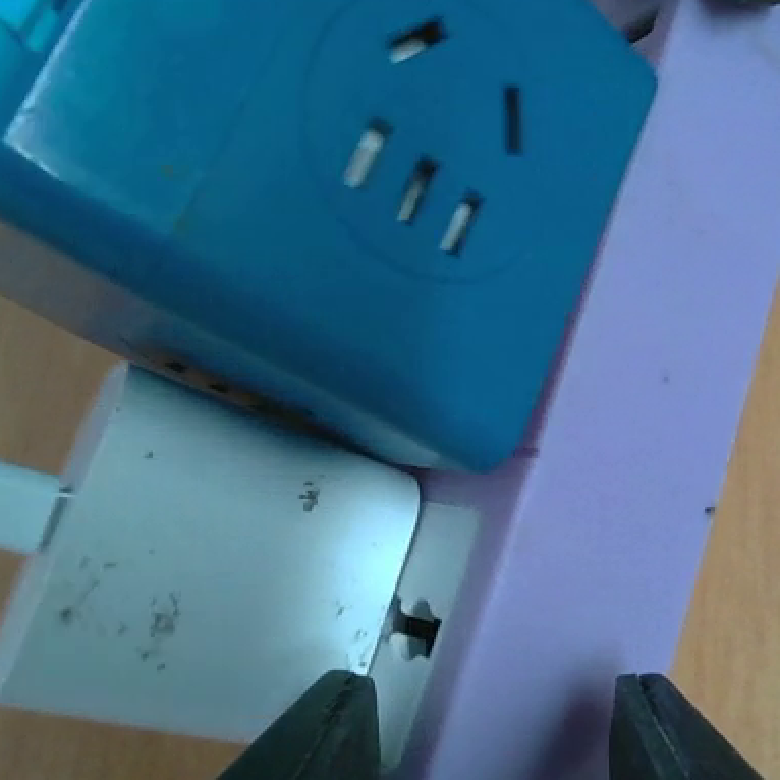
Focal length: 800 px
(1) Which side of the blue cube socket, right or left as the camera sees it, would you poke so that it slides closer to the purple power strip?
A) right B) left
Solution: B
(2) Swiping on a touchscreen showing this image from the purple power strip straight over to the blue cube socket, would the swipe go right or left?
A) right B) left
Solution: B
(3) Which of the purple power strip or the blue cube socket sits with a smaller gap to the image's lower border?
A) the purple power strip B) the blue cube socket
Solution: A
